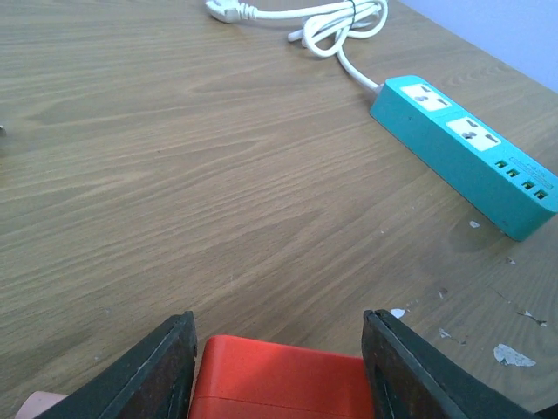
Which is more close to camera, pixel [188, 338] or pixel [149, 56]?

pixel [188, 338]

What distance separates pixel [464, 119] from the camera in inches?

10.6

Less than 5 in between the lens and pixel [453, 248]? (yes/no)

No

